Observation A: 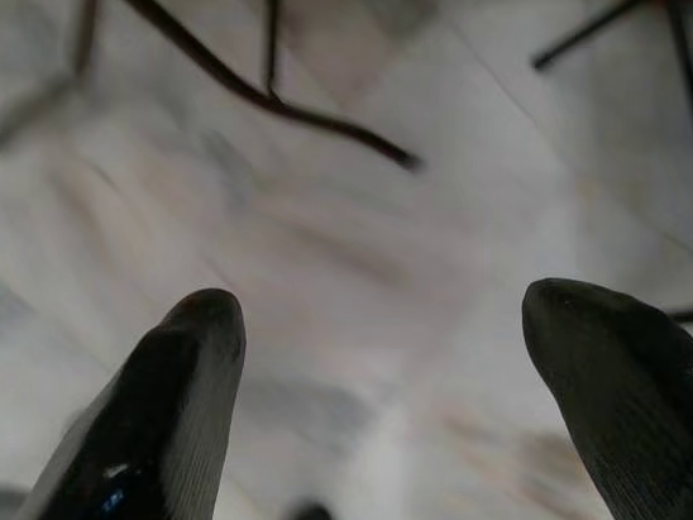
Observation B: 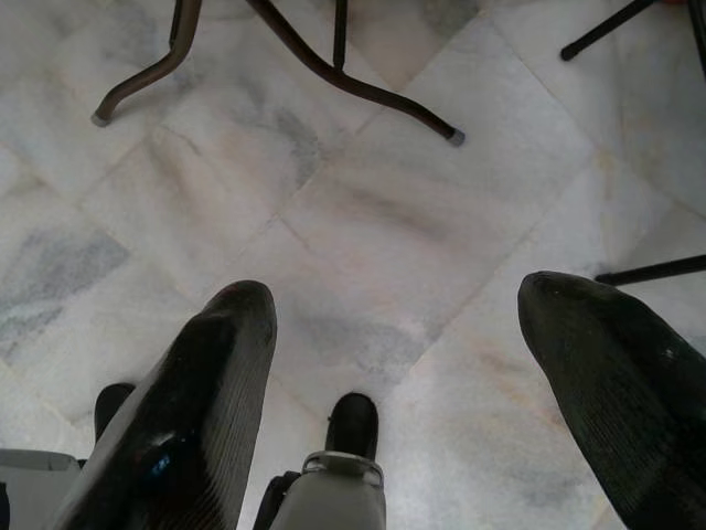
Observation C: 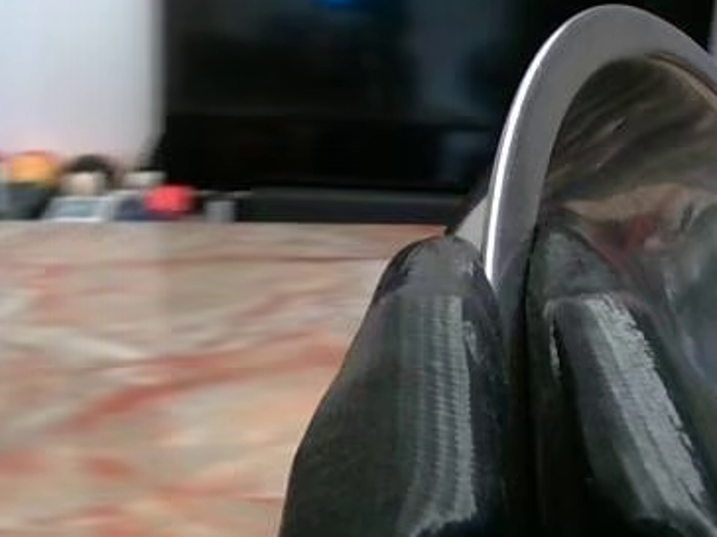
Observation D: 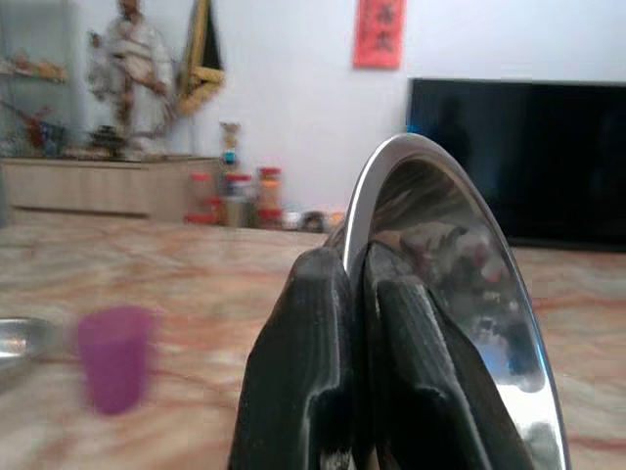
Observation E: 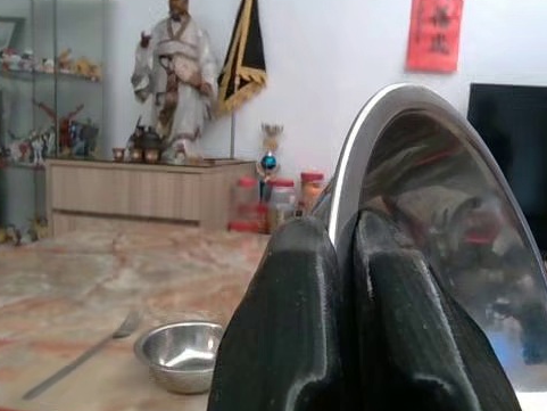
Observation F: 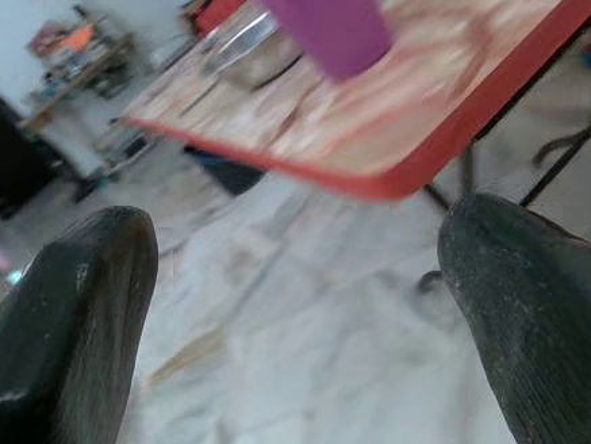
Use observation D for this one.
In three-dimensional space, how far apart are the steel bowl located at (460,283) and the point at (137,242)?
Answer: The real-world distance between the steel bowl located at (460,283) and the point at (137,242) is approximately 34.6 inches.
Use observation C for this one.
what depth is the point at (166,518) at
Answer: Looking through the camera, the point at (166,518) is about 15.5 inches away.
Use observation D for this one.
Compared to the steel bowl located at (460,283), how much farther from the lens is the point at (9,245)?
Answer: Along the optical axis, the point at (9,245) lies beyond the steel bowl located at (460,283) by 26.3 inches.
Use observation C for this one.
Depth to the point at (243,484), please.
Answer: The z-distance from the camera to the point at (243,484) is 16.6 inches.
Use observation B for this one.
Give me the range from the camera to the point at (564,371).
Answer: From the lens, the point at (564,371) is about 3.3 inches away.
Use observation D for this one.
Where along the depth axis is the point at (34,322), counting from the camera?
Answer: The range from the camera to the point at (34,322) is 16.5 inches.
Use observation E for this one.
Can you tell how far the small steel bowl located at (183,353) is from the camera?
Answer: The small steel bowl located at (183,353) has a depth from the camera of 20.4 inches.
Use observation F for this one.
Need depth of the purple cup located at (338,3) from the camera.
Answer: The camera is separated from the purple cup located at (338,3) by 13.5 inches.
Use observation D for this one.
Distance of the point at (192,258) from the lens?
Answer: Seen from the camera, the point at (192,258) lies at a depth of 32.5 inches.
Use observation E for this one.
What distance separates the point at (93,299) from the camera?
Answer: The camera is separated from the point at (93,299) by 27.9 inches.
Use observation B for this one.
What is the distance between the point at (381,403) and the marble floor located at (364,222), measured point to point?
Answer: The direct distance between the point at (381,403) and the marble floor located at (364,222) works out to 10.9 inches.
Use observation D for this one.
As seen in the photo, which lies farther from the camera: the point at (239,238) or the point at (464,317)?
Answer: For the point at (239,238) versus the point at (464,317), the deeper object is the point at (239,238).
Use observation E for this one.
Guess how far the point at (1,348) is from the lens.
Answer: The camera sees the point at (1,348) at a depth of 21.3 inches.
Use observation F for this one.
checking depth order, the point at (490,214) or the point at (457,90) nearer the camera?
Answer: Between the point at (490,214) and the point at (457,90), the lens is nearest to the point at (490,214).
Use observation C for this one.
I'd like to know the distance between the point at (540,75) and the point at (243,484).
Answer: From the point at (540,75) to the point at (243,484) it is 13.9 inches.
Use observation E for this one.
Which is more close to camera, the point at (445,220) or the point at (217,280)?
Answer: The nearer to the camera, of the point at (445,220) and the point at (217,280), is the point at (445,220).
